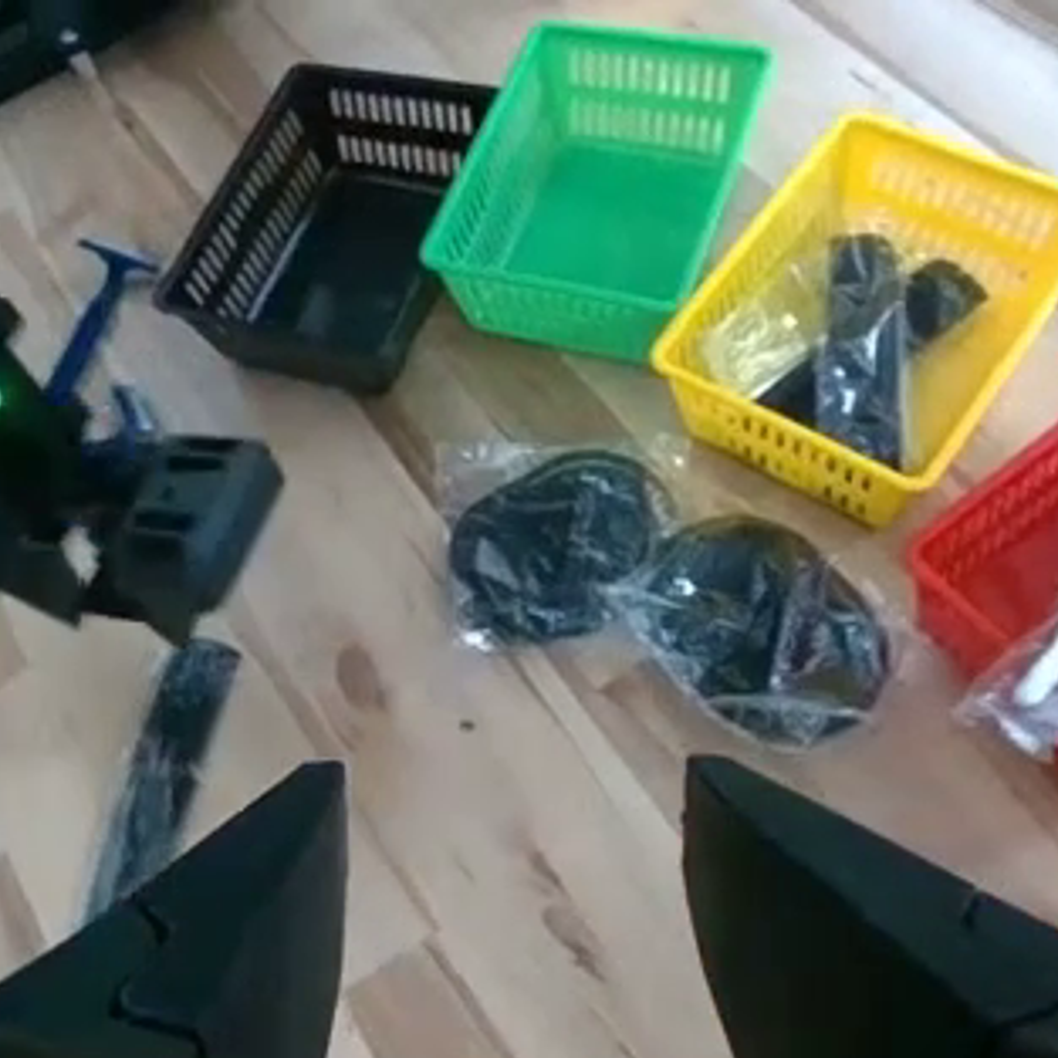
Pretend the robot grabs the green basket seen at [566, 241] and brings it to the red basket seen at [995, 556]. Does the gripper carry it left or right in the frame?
right
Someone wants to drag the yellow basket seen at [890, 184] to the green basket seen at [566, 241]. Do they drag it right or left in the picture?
left
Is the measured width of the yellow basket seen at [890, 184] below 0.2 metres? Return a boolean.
True
